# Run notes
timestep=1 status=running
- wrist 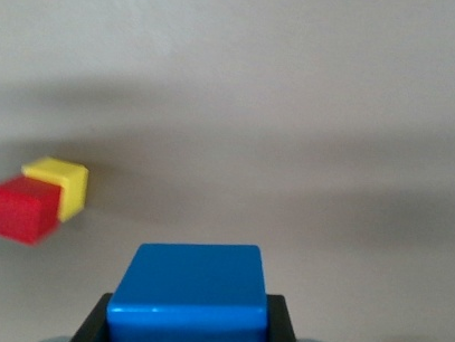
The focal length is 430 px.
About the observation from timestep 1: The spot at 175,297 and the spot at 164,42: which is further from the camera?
spot at 164,42

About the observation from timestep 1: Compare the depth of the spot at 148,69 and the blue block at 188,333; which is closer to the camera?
blue block at 188,333

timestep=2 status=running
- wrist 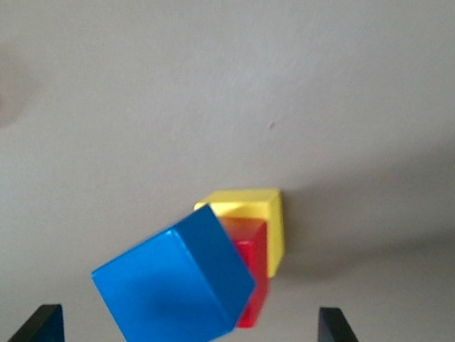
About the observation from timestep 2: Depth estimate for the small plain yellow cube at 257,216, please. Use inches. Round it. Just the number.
10

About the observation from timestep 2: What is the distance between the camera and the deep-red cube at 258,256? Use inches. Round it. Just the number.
9

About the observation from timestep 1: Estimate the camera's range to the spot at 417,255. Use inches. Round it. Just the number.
18

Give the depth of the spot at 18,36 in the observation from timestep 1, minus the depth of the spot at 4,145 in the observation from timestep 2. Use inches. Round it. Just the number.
3

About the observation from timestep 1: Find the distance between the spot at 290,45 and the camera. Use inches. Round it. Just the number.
17

